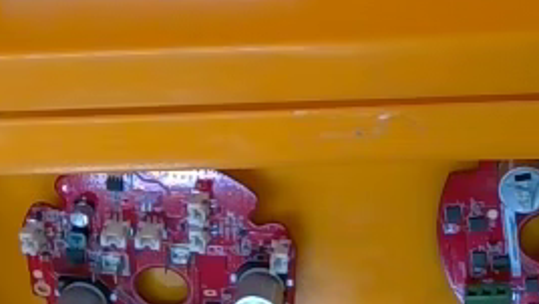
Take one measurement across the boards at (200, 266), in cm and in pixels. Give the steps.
True size: about 9.3 cm
Opposite edges: (29, 266), (294, 266)
Size in pixels = 294 - 29 = 265 px
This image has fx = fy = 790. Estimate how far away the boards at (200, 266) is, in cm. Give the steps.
Depth = focal length * true size / size in pixels = 790 * 9.3 / 265 = 27.7 cm
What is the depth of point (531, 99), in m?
0.192
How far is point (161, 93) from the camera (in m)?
0.189
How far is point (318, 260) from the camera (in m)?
0.279
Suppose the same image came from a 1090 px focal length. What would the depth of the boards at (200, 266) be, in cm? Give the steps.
Depth = focal length * true size / size in pixels = 1090 * 9.3 / 265 = 38.3 cm
